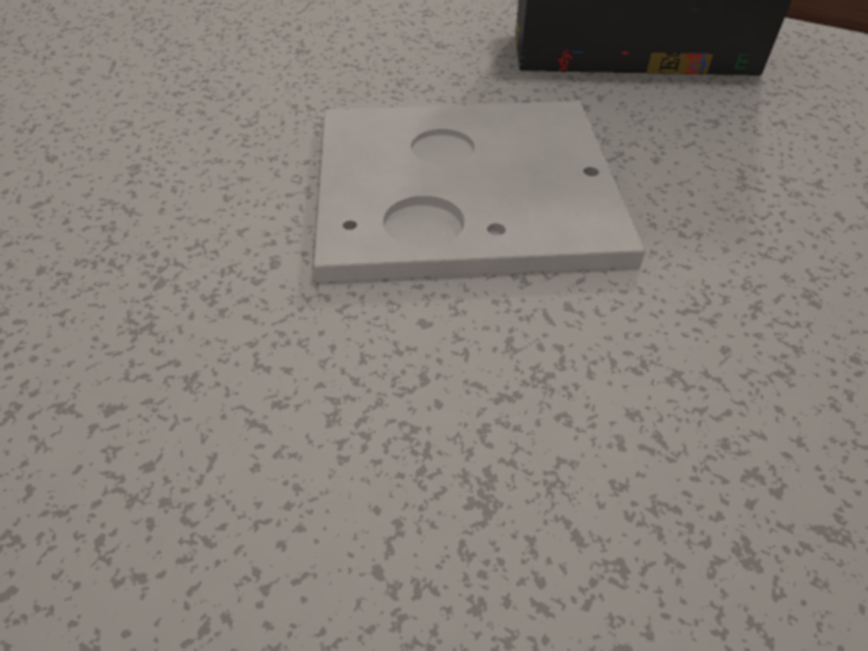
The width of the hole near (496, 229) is 8 millimetres.
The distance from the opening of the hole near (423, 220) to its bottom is 4 millimetres.
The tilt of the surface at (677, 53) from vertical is 0°.
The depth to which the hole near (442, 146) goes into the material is 3 millimetres.
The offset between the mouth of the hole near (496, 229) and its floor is 3 millimetres.
